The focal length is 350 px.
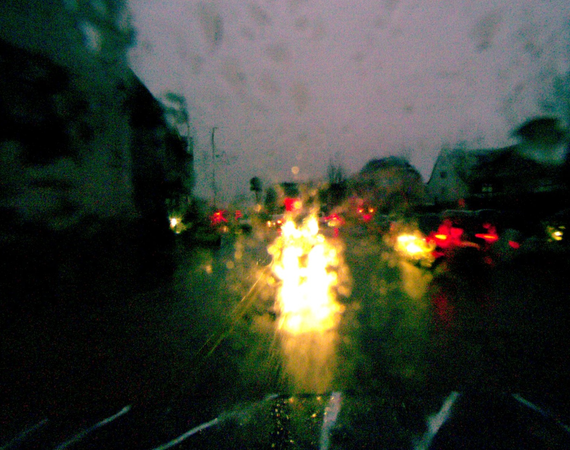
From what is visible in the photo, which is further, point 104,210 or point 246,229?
point 246,229

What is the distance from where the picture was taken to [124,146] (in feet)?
22.3

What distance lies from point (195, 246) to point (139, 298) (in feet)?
40.7

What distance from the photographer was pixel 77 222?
19.3ft

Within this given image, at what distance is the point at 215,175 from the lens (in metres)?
28.2

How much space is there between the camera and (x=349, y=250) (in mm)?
15830

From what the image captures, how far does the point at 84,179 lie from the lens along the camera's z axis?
5.99 m

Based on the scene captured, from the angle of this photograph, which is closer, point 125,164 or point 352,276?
point 125,164

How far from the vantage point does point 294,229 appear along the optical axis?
1952 centimetres

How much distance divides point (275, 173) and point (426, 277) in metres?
44.6

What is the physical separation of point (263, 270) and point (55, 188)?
657cm

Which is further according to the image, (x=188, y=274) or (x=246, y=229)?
(x=246, y=229)

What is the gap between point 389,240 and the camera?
21.8 meters

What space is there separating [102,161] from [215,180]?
72.7 feet

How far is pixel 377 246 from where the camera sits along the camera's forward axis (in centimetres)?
1731

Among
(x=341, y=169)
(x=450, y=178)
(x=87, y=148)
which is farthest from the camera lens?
(x=450, y=178)

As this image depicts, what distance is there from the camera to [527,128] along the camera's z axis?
8796 millimetres

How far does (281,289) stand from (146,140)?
12959mm

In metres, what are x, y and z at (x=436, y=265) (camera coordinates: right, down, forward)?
(3.76, 1.00, 8.13)

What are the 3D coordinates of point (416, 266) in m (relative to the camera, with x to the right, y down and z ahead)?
(4.25, 1.33, 10.67)

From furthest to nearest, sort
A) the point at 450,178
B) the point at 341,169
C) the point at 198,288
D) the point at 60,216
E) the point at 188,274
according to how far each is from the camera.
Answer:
the point at 450,178 > the point at 341,169 > the point at 188,274 > the point at 198,288 > the point at 60,216

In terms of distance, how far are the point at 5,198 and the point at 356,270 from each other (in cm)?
793

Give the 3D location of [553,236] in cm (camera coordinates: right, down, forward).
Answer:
(1218, 55, 1416)
